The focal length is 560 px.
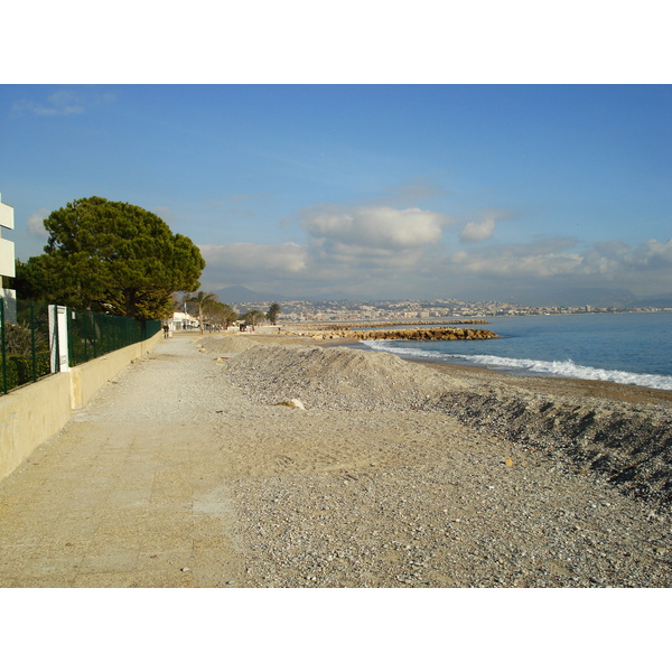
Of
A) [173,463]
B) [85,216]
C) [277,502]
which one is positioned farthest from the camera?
[85,216]

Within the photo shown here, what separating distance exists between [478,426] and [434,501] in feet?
16.5

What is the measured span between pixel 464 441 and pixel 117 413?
7.25m

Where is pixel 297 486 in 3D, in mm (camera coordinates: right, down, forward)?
(-464, 1807, 6707)

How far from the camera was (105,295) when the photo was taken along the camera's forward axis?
3469 cm

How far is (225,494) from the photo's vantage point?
6.38m

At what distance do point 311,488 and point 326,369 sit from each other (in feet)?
34.8

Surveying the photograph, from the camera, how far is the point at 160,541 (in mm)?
4898

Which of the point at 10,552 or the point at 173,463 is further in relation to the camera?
the point at 173,463

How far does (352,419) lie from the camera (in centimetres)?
1166

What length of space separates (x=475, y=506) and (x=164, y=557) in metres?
3.22

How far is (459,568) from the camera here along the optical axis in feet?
14.4

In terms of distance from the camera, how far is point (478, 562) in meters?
4.48

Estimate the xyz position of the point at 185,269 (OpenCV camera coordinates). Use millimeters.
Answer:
(-10130, -4481, 37594)

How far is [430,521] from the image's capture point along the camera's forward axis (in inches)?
217

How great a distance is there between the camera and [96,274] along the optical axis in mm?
32812

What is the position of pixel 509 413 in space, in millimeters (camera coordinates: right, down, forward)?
(3458, 1556, 11172)

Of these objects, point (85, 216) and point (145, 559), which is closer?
point (145, 559)

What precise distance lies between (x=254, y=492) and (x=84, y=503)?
1.82 metres

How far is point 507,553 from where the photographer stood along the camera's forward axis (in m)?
4.68

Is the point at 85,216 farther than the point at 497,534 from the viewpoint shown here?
Yes

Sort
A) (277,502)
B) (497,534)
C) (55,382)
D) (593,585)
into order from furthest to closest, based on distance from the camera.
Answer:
(55,382)
(277,502)
(497,534)
(593,585)

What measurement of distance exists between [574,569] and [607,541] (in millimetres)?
862
